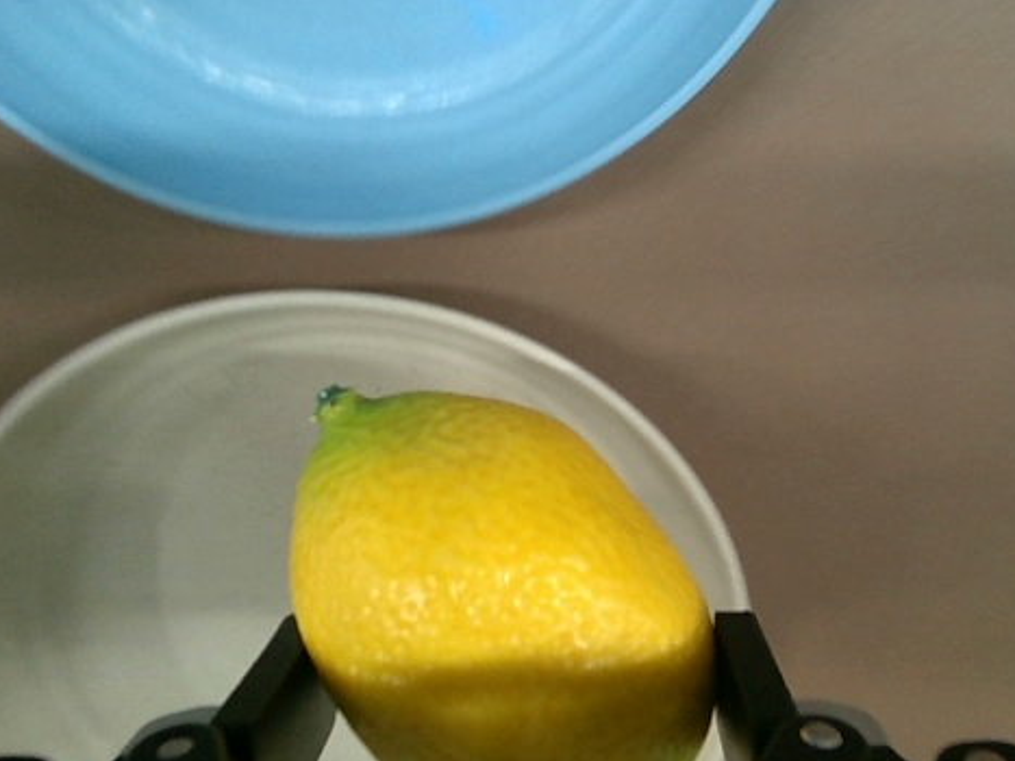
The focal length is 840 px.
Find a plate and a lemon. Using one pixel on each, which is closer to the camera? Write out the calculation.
Plate: at (103, 566), depth ≈ 21.2 cm
Lemon: at (509, 631), depth ≈ 12.3 cm
Comparison: 12.3 < 21.2
Closer to the camera: lemon
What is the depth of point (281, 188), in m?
0.169
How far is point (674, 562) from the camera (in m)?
0.143
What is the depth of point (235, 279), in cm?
19.5
